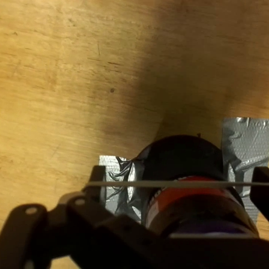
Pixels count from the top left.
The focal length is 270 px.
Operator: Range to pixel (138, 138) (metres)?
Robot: roughly 0.266 m
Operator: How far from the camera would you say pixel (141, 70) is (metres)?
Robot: roughly 0.250 m
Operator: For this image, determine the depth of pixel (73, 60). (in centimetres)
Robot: roughly 24.8 cm
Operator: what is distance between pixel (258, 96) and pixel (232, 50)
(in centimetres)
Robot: roughly 4.9 cm
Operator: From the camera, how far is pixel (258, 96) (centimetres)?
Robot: roughly 25.4 cm
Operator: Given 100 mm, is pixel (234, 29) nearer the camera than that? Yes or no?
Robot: no
